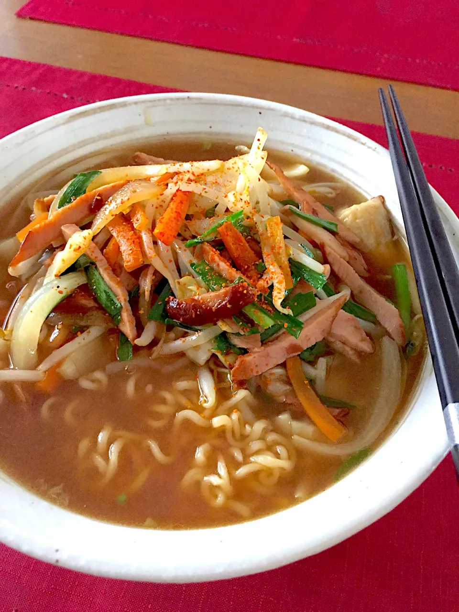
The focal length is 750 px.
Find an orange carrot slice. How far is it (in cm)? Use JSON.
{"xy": [312, 401], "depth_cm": 29.5}
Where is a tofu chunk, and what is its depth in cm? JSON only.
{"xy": [369, 223], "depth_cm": 33.5}
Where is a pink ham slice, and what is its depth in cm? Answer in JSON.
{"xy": [111, 283], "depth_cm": 30.2}
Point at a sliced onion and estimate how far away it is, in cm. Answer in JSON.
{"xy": [152, 171], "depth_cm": 32.8}
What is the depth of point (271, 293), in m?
0.297
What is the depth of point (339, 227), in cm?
34.0
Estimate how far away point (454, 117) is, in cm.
41.7
